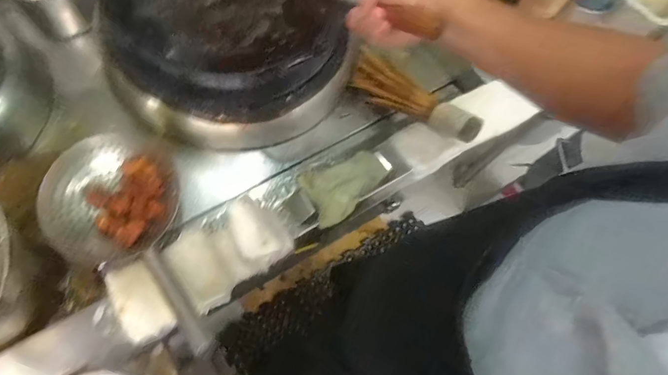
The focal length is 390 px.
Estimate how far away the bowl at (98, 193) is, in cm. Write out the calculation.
Edges: (35, 204), (178, 204)
Actual size across the view ≈ 25.0 cm
Size in pixels = 178 − 35 = 143 px
Distance from the camera = focal length × actual size ÷ size in pixels = 390 × 25.0 ÷ 143 = 68.2 cm
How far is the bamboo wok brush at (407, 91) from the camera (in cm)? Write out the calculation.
Edges: (354, 65), (472, 140)
Actual size across the view ≈ 26.3 cm
Size in pixels = √((472 − 354)² + (140 − 65)²) = 140 px
Distance from the camera = focal length × actual size ÷ size in pixels = 390 × 26.3 ÷ 140 = 73.3 cm
